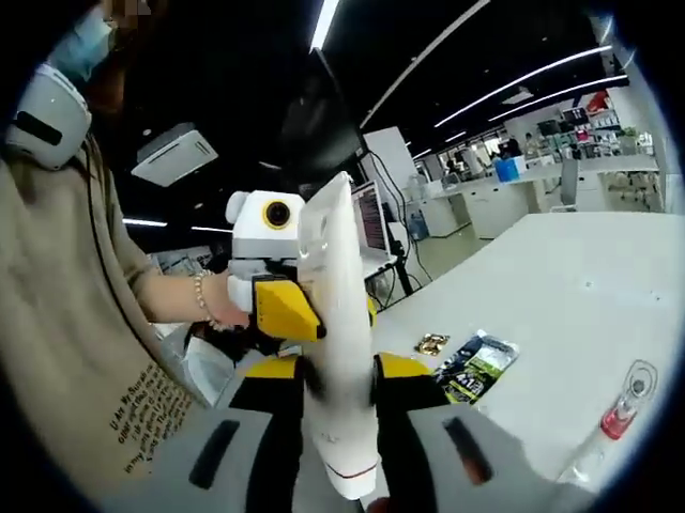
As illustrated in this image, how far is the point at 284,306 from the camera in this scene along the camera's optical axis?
96 millimetres

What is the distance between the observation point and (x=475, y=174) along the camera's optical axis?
12.719ft

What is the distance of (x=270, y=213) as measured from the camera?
0.624 ft

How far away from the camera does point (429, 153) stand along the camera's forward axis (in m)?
4.938

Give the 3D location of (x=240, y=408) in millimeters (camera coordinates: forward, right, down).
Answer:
(57, -34, 52)

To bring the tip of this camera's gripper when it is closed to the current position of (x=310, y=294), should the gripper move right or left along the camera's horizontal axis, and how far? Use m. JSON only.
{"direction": "left", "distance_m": 0.025}

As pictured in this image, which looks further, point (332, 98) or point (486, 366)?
point (332, 98)

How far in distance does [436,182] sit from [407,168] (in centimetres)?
121.4

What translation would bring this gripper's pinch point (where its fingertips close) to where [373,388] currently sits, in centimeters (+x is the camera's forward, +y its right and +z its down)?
(-3.7, 0.4, 0.6)

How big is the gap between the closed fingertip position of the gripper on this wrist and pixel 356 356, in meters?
0.039

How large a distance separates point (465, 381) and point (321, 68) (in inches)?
29.91

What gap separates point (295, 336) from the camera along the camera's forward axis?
9.1 centimetres

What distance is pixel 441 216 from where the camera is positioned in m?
3.435

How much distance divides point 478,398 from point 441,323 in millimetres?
246

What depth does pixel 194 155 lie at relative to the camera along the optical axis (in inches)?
91.85

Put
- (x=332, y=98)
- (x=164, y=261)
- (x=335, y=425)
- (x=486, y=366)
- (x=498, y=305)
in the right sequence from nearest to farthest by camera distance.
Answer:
(x=335, y=425)
(x=486, y=366)
(x=498, y=305)
(x=332, y=98)
(x=164, y=261)

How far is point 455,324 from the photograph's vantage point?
44.8 centimetres

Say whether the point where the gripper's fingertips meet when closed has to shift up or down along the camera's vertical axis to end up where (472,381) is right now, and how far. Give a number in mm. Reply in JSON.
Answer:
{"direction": "down", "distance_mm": 149}

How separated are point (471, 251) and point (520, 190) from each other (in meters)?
1.023

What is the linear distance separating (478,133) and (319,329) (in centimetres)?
611.6

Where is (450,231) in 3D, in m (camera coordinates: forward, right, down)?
(3.484, 1.862, -0.419)

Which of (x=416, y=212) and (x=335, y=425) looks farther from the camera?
(x=416, y=212)

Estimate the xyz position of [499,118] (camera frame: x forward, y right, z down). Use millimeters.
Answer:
(3572, 3784, -3289)

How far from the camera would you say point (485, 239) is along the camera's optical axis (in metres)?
2.598

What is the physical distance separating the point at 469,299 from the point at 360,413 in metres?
0.536

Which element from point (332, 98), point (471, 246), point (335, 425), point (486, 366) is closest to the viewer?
point (335, 425)

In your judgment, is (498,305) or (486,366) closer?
(486,366)
